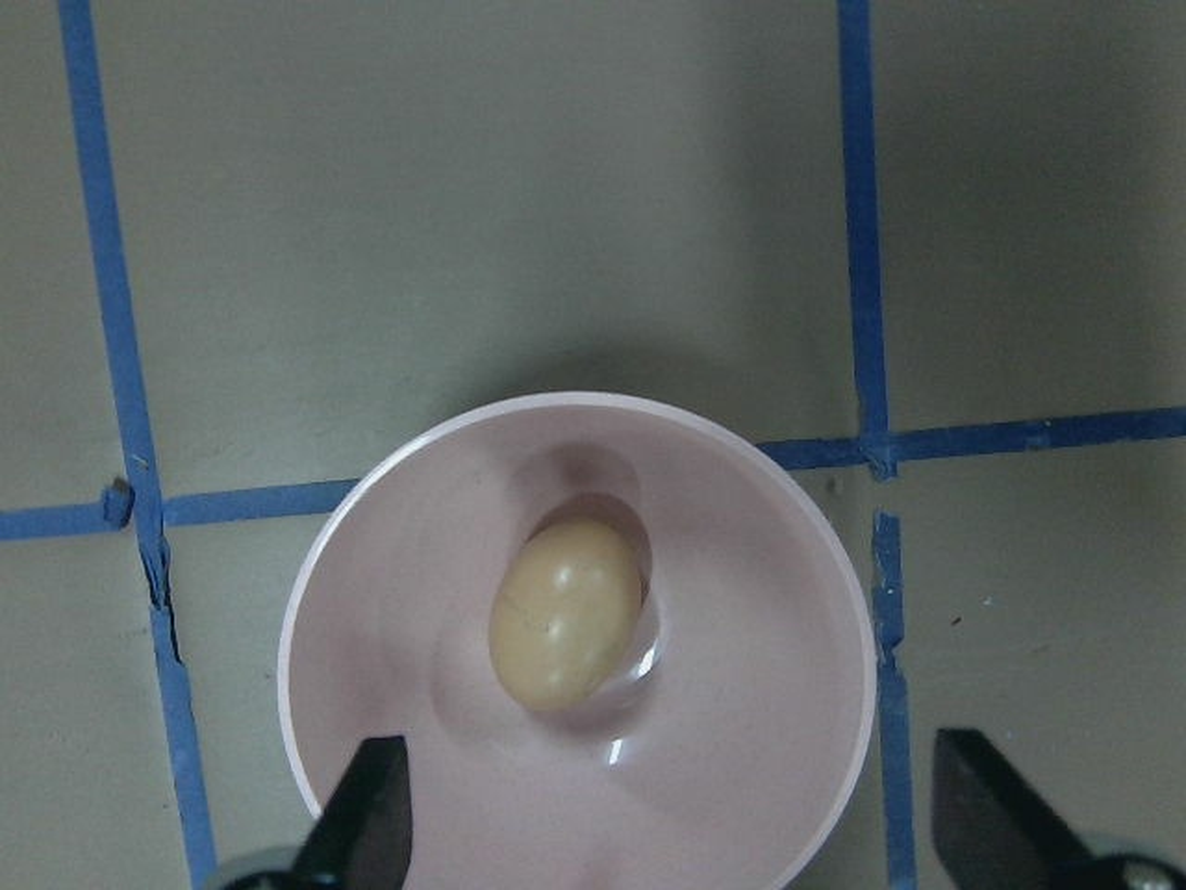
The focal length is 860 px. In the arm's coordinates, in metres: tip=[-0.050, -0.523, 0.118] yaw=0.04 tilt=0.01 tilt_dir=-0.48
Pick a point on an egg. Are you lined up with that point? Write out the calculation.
Egg: pixel (569, 592)
Where the gripper would land: (635, 604)
Error right in the image ≈ -0.020 m
Error up in the image ≈ 0.006 m
Image right, in the arm's axes = (cos(yaw), sin(yaw)) = (cos(0.04), sin(0.04)) = (0.999, 0.040)
Image up, in the arm's axes = (-sin(yaw), cos(yaw)) = (-0.040, 0.999)
Move = error right · image right + error up · image up = -0.020 · (0.999, 0.040) + 0.006 · (-0.040, 0.999) = (-0.020, 0.005) m
Target = tip + move = (-0.050, -0.523) + (-0.020, 0.005) = (-0.070, -0.518) m
Distance to move = √((-0.020)² + 0.005²) = 0.021 m
Lined up (within 0.02 m)? 0.021 ≥ 0.02, so no
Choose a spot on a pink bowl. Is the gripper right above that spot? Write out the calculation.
Pink bowl: pixel (706, 770)
Where the gripper would land: (635, 604)
Error right in the image ≈ 0.019 m
Error up in the image ≈ -0.045 m
Image right, in the arm's axes = (cos(yaw), sin(yaw)) = (cos(0.04), sin(0.04)) = (0.999, 0.040)
Image up, in the arm's axes = (-sin(yaw), cos(yaw)) = (-0.040, 0.999)
Move = error right · image right + error up · image up = 0.019 · (0.999, 0.040) + (-0.045) · (-0.040, 0.999) = (0.021, -0.044) m
Target = tip + move = (-0.050, -0.523) + (0.021, -0.044) = (-0.029, -0.567) m
Distance to move = √(0.021² + (-0.044)²) = 0.049 m
Lined up (within 0.02 m)? 0.049 ≥ 0.02, so no
